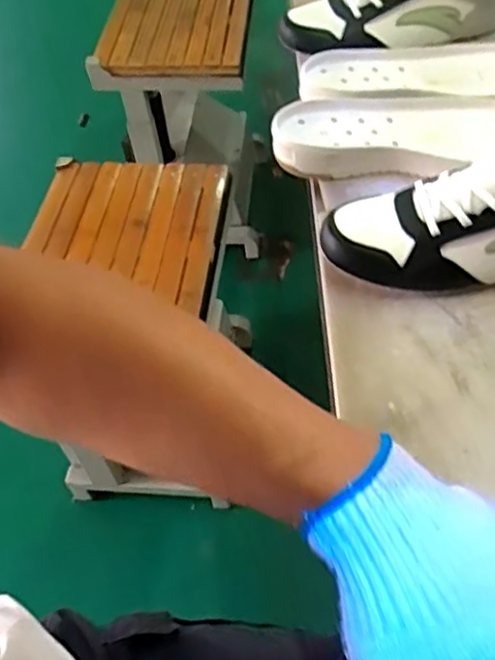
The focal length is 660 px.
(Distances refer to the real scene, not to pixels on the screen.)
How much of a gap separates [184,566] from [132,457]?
2.969 feet

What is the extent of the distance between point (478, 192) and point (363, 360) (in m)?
0.156

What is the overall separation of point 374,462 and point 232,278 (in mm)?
1335

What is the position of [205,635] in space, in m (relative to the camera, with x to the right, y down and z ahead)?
(-0.033, 0.246, 0.553)

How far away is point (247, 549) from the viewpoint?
1.160m

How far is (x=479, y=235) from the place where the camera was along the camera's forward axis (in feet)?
1.652

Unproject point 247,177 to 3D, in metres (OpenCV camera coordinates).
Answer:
(0.000, -0.381, 1.642)

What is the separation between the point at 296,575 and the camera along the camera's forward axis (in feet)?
3.654

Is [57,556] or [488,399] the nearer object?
[488,399]

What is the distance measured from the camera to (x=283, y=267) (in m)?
1.578

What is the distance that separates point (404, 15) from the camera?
2.353 ft

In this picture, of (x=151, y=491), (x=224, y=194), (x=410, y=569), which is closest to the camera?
(x=410, y=569)

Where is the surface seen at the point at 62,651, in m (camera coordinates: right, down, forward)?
(-0.129, 0.226, 0.488)

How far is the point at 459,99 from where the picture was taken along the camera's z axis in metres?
0.651

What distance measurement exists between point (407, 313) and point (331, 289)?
6.7cm

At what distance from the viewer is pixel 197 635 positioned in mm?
551

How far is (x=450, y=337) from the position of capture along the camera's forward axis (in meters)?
0.512

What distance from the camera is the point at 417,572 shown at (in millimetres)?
265

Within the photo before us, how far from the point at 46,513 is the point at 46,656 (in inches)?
33.47

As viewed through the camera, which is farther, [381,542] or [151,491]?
[151,491]

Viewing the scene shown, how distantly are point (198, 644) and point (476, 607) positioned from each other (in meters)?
0.333

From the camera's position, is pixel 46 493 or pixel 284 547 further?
pixel 46 493

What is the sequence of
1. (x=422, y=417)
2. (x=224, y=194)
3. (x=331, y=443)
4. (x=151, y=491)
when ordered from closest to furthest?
(x=331, y=443) → (x=422, y=417) → (x=224, y=194) → (x=151, y=491)
